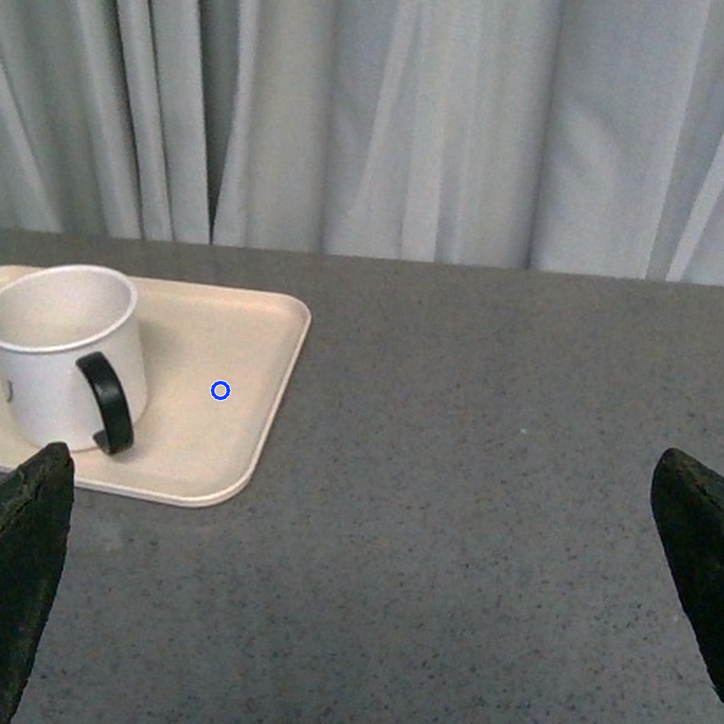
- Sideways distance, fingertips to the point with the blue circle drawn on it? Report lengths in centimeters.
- left 7cm
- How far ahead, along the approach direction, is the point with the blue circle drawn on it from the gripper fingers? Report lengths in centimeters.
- approximately 32cm
